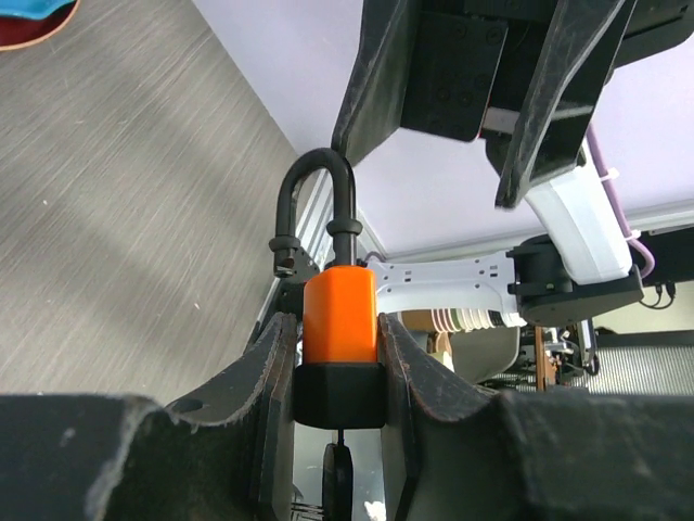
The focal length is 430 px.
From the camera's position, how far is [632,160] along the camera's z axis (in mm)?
682

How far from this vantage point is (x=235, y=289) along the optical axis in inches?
22.86

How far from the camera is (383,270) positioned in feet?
1.93

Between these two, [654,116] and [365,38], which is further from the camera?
[654,116]

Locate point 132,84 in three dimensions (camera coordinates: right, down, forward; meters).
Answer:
(-0.250, -0.208, 0.490)

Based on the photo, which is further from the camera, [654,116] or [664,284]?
[664,284]

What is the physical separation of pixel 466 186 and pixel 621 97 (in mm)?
281

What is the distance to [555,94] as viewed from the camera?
13.2 centimetres

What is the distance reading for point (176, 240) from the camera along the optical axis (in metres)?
0.51

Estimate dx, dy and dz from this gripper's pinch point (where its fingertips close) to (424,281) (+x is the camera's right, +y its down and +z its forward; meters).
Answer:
(0.101, 0.006, 0.394)

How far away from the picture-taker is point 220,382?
0.270 ft

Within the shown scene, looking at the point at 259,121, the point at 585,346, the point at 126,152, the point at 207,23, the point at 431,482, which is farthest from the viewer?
the point at 585,346

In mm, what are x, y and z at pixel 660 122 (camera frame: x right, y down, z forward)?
(463, -208, 622)

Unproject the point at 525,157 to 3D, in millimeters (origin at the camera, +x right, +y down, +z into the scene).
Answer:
(54, -32, 130)

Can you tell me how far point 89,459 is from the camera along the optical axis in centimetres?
3.0

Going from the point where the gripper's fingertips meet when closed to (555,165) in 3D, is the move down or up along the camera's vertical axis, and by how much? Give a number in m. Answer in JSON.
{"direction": "up", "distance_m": 0.060}

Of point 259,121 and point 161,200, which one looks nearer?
point 161,200

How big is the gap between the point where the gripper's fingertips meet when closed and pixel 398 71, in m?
0.10

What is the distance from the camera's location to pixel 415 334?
39.23 inches

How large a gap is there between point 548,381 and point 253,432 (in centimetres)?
313.0

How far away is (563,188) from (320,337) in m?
0.29

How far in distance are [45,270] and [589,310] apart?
1.770 ft

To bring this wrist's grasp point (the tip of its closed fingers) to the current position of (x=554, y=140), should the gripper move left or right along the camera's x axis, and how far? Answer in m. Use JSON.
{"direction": "right", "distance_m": 0.091}

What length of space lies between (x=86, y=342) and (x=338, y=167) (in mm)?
372

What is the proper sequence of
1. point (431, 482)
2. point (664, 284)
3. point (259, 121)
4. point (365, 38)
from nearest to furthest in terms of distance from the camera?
1. point (431, 482)
2. point (365, 38)
3. point (259, 121)
4. point (664, 284)

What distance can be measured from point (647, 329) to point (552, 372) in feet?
5.57

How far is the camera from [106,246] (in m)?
0.43
